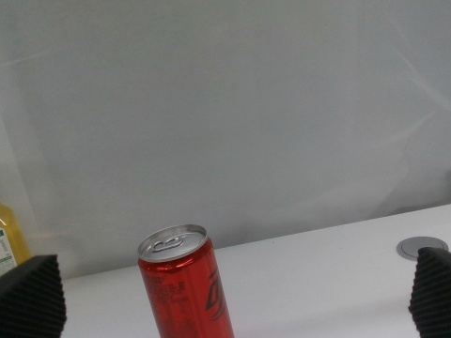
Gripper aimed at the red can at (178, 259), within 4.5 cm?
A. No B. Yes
A
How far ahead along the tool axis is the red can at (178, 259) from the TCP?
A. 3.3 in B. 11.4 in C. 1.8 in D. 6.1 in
D
